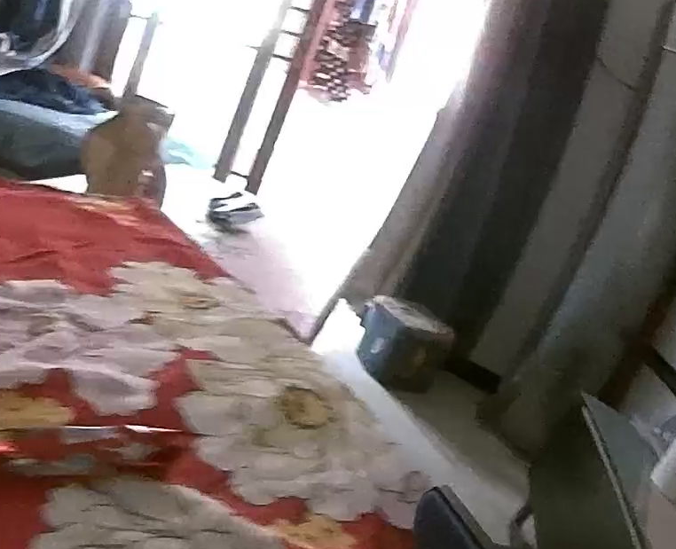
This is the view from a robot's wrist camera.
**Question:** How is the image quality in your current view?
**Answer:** It is blurry and grainy, with the doorway area badly overexposed.

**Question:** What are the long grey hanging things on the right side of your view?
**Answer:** They look like curtains.

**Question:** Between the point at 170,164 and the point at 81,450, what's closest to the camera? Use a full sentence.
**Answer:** When the point at 170,164 and the point at 81,450 are compared by distance to the camera, the closer is the point at 81,450.

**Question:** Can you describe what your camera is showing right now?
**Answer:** I see a tilted view of a room with a red floral-covered bed or similar surface in front, a bright doorway with clothes hanging beyond it, long curtains, and a bin-like container on the floor.

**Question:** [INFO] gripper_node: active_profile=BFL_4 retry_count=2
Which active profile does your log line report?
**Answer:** BFL_4

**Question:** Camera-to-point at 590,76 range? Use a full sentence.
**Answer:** The distance from the camera to the point at 590,76 is 1.86 m.

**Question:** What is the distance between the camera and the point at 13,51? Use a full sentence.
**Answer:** The camera's distance to the point at 13,51 comes out to 2.02 m.

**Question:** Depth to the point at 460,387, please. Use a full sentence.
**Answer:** The distance from the camera to the point at 460,387 is 2.13 m.

